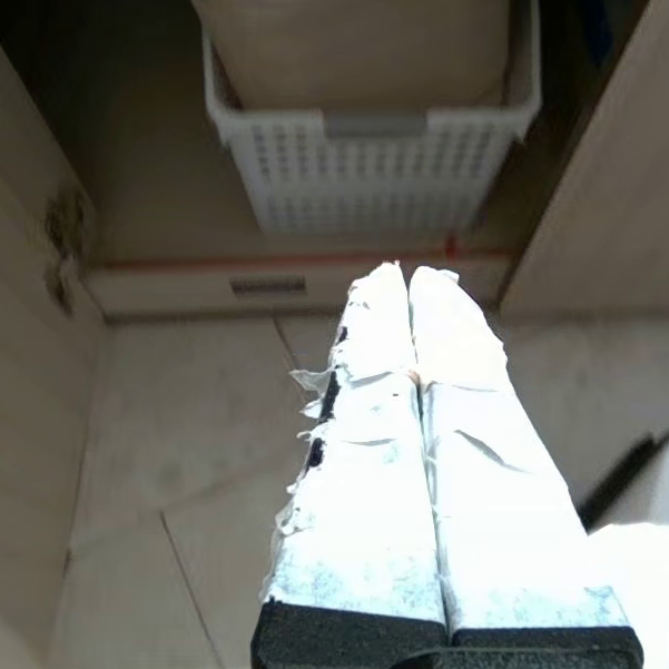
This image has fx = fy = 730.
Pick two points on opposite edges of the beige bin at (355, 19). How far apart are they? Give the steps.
Actual size ≈ 23.2 cm
Edge pixels: (202, 19), (508, 19)
Size in pixels = 508 - 202 = 306 px
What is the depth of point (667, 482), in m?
0.476
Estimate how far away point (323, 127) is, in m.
0.557
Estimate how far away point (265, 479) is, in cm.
72.6
